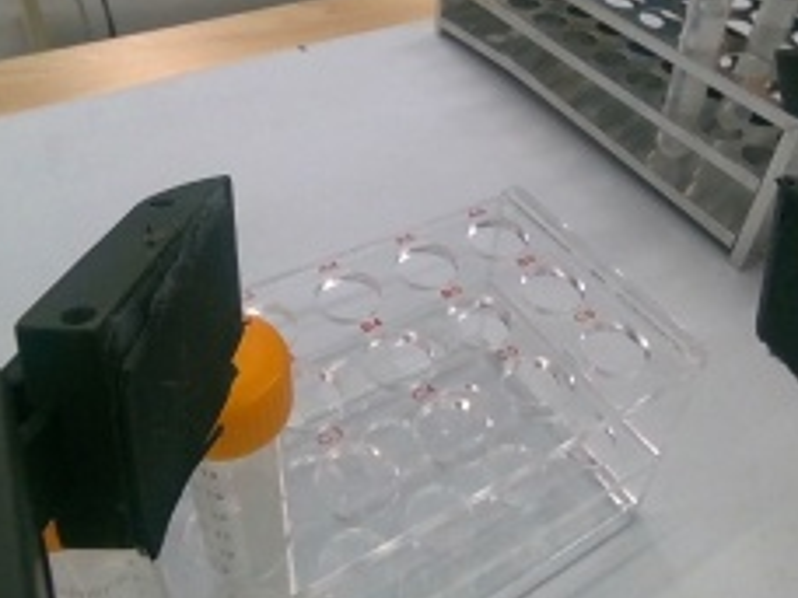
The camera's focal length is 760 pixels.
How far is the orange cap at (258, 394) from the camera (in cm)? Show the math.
True span ≈ 1.8 cm
Opposite edges: (242, 456), (275, 335)
Span in the image = sqrt((275 - 242)^2 + (456 - 335)^2) = 125 px
Depth = focal length * true span / span in the image = 760 * 1.8 / 125 = 10.9 cm
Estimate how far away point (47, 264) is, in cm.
29.5
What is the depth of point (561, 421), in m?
0.169
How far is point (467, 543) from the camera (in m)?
0.177
